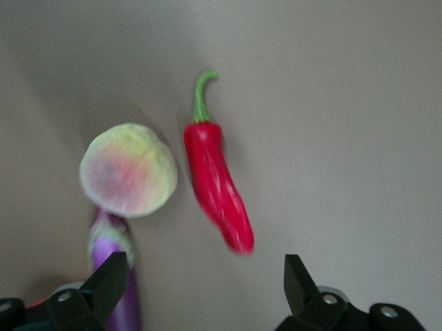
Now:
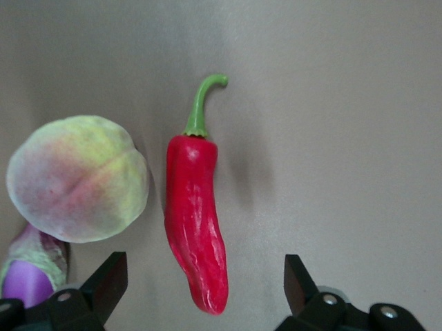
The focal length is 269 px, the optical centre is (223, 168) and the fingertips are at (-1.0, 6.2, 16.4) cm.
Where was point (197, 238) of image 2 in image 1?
[219, 196]
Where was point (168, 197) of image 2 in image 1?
[192, 171]
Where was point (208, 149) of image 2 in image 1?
[214, 130]
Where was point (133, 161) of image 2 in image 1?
[161, 150]
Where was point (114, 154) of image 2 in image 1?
[147, 147]
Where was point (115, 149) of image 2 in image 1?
[148, 144]
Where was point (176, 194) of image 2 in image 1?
[197, 167]
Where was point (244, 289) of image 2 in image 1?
[267, 234]
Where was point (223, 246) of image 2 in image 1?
[241, 199]
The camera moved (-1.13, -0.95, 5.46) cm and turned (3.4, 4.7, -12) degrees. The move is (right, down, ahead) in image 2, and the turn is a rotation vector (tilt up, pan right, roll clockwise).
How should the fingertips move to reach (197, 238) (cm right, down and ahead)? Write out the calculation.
Match in image 1: (219, 196)
Lens distortion: small
With the camera's turn undone = (219, 196) rotated by (-3.4, -4.7, 12) degrees = (189, 209)
Disparity in y = 209 - 238 = -29 px
Pixels from centre = 209 - 168 = 41 px
Depth = (focal length * move down - pixels from centre * move ahead) / disparity = (269 * (-0.95) - 41 * 5.46) / (-29) = (-255.55 - 223.86) / (-29) = -479.41 / (-29) = 16.5 cm
Right of the camera = (x - centre x) * depth / focal length = (197 - 223) * 16.5 / 269 = -1.6 cm
Down from the camera = (y - centre y) * depth / focal length = (238 - 168) * 16.5 / 269 = 4.3 cm
From the fingertips = (right, down, depth) - fingertips = (-1.6, 4.3, 16.5) - (-1.0, 6.2, 16.4) = (-0.6, -1.9, 0.1) cm
If I closed now, would that point be between the fingertips? no
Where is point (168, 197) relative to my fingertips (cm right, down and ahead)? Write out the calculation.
Match in image 1: (192, 171)
Lens distortion: small
With the camera's turn undone = (192, 171) rotated by (-3.4, -4.7, 12) degrees = (168, 178)
Disparity in y = 178 - 197 = -19 px
Pixels from centre = 178 - 168 = 10 px
Depth = (focal length * move down - pixels from centre * move ahead) / disparity = (269 * (-0.95) - 10 * 5.46) / (-19) = (-255.55 - 54.6) / (-19) = -310.15 / (-19) = 16.3 cm
Right of the camera = (x - centre x) * depth / focal length = (168 - 223) * 16.3 / 269 = -3.3 cm
Down from the camera = (y - centre y) * depth / focal length = (197 - 168) * 16.3 / 269 = 1.8 cm
From the fingertips = (right, down, depth) - fingertips = (-3.3, 1.8, 16.3) - (-1.0, 6.2, 16.4) = (-2.3, -4.4, -0.1) cm
If I closed now, would that point be between the fingertips? no
